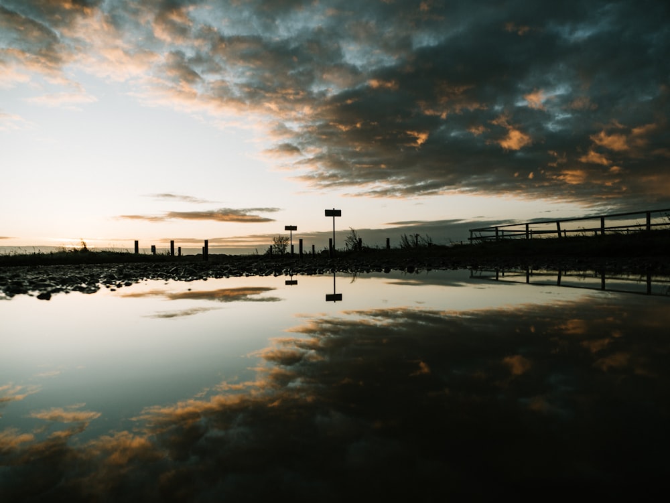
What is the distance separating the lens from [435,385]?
2.13 m

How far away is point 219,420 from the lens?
5.82ft

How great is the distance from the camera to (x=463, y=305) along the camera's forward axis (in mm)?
5004

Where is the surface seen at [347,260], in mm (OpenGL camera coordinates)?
(771, -542, -24062)

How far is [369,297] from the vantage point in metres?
6.12

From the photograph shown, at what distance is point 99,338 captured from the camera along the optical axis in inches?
143

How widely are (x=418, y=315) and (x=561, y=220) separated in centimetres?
2515

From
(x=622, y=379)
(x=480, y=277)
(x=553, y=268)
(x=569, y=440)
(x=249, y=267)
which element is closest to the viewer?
(x=569, y=440)

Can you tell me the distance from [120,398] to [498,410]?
1969 mm

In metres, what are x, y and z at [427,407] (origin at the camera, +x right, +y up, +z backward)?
(0.44, -0.74, -1.84)

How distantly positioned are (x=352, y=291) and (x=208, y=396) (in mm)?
5151

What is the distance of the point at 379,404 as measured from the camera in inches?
74.4

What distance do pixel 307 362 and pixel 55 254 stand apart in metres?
31.7

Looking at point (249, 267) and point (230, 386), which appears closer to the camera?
point (230, 386)

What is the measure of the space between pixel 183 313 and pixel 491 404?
399 cm

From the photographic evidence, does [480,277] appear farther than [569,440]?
Yes

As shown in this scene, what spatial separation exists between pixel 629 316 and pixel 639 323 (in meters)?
0.39

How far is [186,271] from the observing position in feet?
47.2

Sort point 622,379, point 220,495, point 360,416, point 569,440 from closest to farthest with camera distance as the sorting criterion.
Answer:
point 220,495 → point 569,440 → point 360,416 → point 622,379

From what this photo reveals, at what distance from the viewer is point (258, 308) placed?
16.9ft

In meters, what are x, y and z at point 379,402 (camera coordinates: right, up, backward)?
(0.22, -0.75, -1.91)

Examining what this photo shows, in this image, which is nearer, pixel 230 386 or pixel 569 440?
pixel 569 440

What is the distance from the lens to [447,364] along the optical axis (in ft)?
8.25
